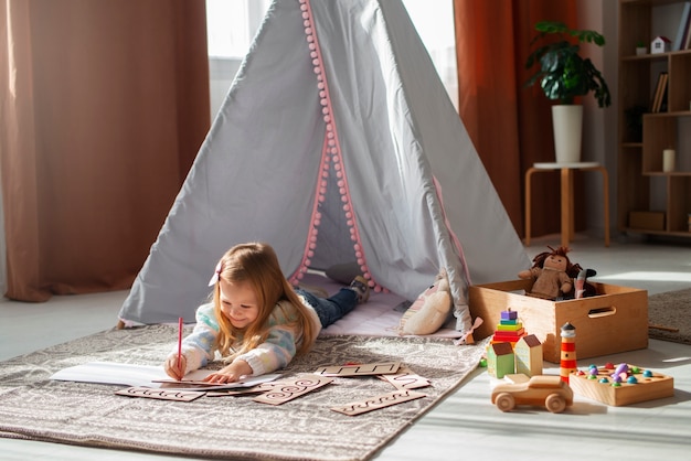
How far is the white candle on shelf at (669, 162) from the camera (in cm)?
480.5
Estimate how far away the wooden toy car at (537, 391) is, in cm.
197.2
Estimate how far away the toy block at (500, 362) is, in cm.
221.3
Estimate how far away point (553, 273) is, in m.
2.662
